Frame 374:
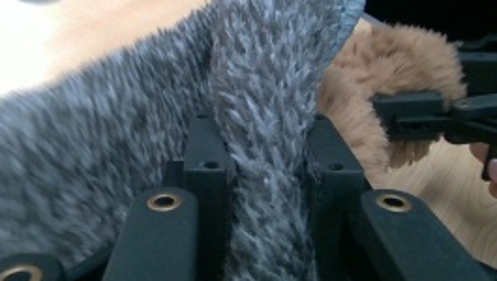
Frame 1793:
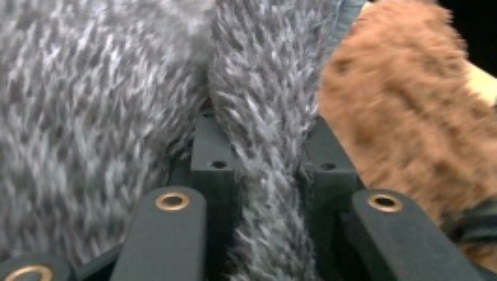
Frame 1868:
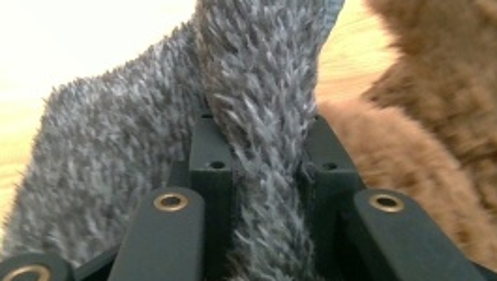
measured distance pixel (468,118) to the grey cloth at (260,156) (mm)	117
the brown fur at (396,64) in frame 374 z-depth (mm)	219
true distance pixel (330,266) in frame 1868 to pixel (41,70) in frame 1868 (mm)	243
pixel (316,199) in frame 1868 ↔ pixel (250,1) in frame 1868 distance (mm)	51
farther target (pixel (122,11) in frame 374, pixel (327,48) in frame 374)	pixel (122,11) in frame 374
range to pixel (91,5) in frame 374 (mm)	375
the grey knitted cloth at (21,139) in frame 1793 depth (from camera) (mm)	108
